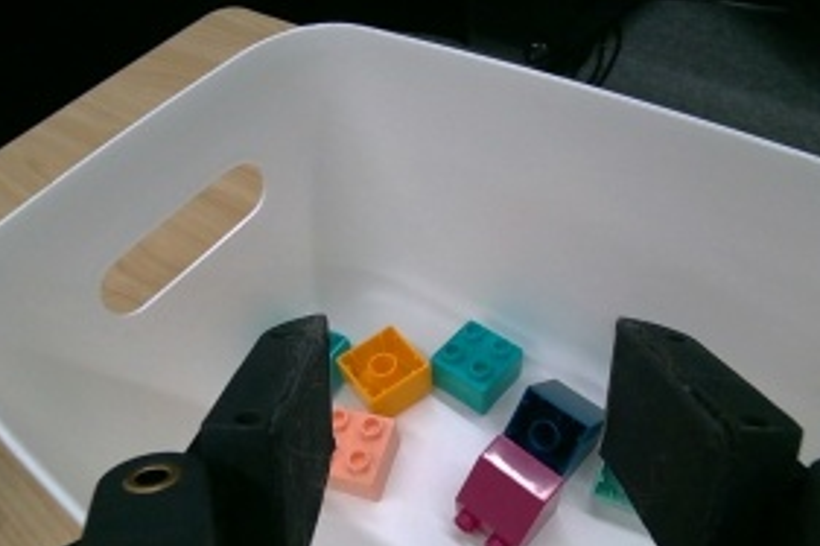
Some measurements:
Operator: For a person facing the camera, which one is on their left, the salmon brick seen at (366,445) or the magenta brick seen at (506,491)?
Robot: The magenta brick.
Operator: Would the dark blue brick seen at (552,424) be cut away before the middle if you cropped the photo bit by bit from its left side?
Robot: No.
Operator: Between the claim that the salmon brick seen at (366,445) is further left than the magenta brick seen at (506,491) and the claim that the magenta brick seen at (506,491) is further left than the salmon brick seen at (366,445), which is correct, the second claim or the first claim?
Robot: The first claim.
